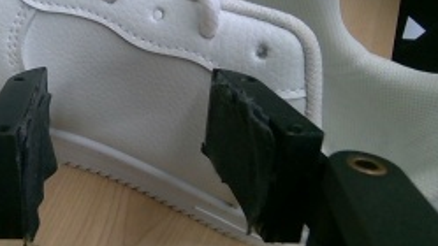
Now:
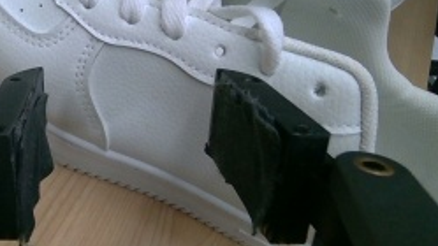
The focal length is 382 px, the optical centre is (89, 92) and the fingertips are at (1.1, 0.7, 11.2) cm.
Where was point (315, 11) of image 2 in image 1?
out of view
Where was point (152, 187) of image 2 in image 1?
[104, 166]
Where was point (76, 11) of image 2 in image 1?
out of view
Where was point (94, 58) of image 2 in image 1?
[26, 27]
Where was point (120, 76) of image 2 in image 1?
[55, 46]
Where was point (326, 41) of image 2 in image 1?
[270, 1]
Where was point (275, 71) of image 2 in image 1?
[215, 33]
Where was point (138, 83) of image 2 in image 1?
[74, 53]
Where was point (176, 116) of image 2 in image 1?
[119, 88]
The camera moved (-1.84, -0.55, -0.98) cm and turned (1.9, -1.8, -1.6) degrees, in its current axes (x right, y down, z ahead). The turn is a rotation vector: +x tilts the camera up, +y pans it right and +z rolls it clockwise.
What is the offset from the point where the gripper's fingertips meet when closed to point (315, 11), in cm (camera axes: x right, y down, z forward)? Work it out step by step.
Same point in image 1: out of view, so can't triangulate
Depth by eye ≈ 14.4 cm
Right of the camera = (x - centre x) * depth / focal length = (315 - 89) * 14.4 / 382 = 8.5 cm
Down from the camera = (y - centre y) * depth / focal length = (11 - 92) * 14.4 / 382 = -3.1 cm
Offset = (right, down, depth) - fingertips = (8.5, -3.1, 14.4) - (1.1, 0.7, 11.2) = (7.4, -3.8, 3.2) cm
Would closing now pinch that exact spot? no
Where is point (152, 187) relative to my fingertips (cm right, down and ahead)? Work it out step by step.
Same point in image 1: (104, 166)
Lens distortion: small
With the camera's turn undone = (104, 166) rotated by (-1.9, 1.8, 1.6) degrees = (114, 180)
Disparity in x = 114 - 152 = -38 px
Pixels from centre = 114 - 89 = 25 px
Depth = (focal length * move right - pixels from centre * move ahead) / disparity = (382 * (-1.84) - 25 * (-0.98)) / (-38) = (-702.88 - (-24.5)) / (-38) = -678.38 / (-38) = 17.9 cm
Right of the camera = (x - centre x) * depth / focal length = (152 - 89) * 17.9 / 382 = 3.0 cm
Down from the camera = (y - centre y) * depth / focal length = (187 - 92) * 17.9 / 382 = 4.5 cm
Offset = (right, down, depth) - fingertips = (3.0, 4.5, 17.9) - (1.1, 0.7, 11.2) = (1.9, 3.8, 6.7) cm
Would closing now pinch that exact spot? no
